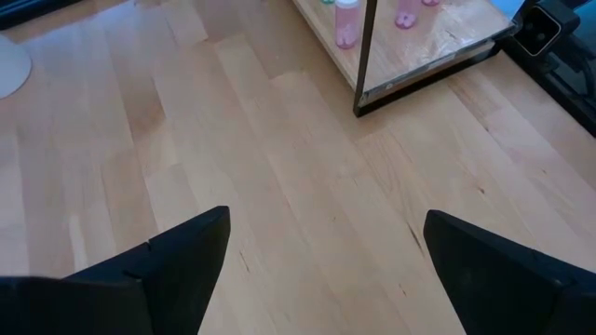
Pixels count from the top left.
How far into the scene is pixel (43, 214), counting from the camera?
34.7 centimetres
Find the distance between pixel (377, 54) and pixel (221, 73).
20.6 centimetres
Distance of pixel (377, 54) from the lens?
33.9 centimetres
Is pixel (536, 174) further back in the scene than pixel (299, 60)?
no
